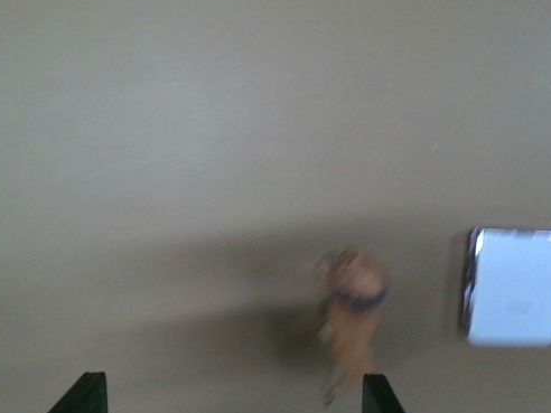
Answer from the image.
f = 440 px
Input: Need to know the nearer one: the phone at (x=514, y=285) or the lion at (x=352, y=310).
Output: The lion.
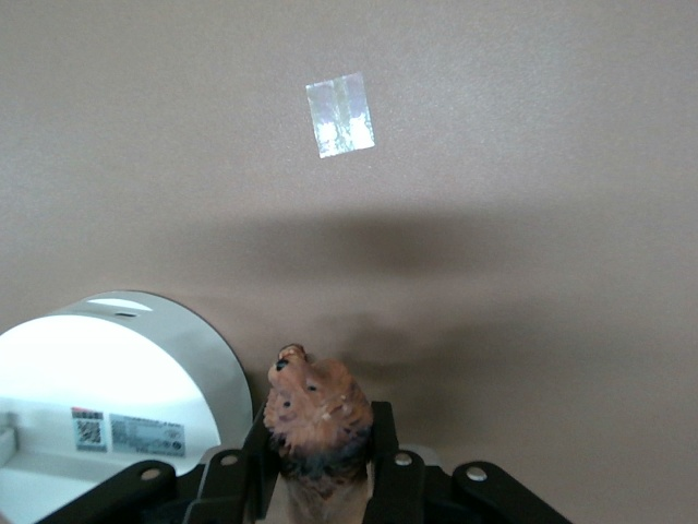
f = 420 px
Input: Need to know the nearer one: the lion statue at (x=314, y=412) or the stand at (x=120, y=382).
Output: The lion statue.
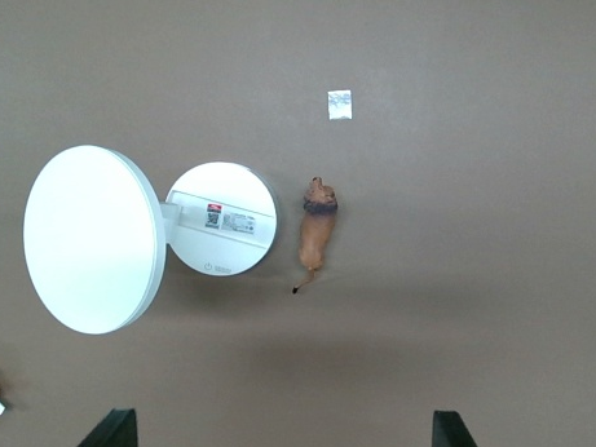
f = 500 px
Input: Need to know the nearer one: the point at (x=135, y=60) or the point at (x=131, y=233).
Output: The point at (x=131, y=233).
